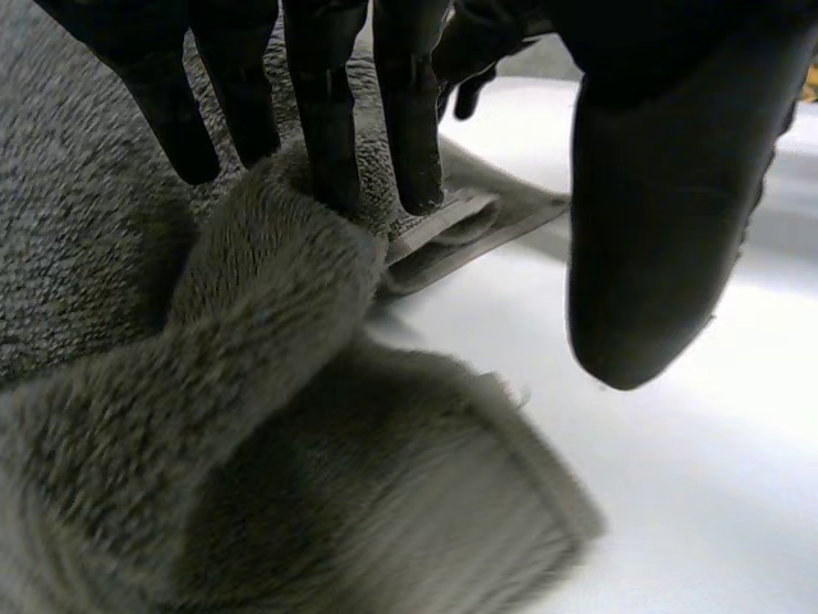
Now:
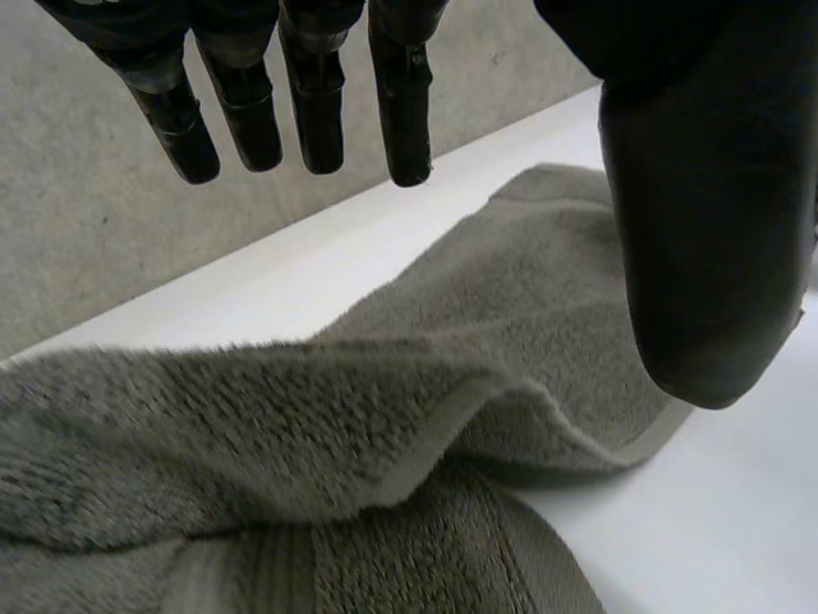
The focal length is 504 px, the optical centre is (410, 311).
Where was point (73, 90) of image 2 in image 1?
out of view
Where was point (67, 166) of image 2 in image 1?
out of view
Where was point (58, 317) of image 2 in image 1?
out of view
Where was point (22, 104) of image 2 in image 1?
out of view
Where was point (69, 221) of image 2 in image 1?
out of view
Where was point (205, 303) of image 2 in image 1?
out of view
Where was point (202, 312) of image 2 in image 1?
out of view
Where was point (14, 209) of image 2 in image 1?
out of view
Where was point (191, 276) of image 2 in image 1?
out of view
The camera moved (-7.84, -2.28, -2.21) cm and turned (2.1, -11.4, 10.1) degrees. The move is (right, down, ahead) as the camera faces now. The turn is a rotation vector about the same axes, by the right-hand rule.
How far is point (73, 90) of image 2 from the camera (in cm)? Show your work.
In image 1: out of view, so can't triangulate
Depth ≈ 55.1 cm
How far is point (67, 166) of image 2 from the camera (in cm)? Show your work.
In image 1: out of view, so can't triangulate
Depth ≈ 56.7 cm
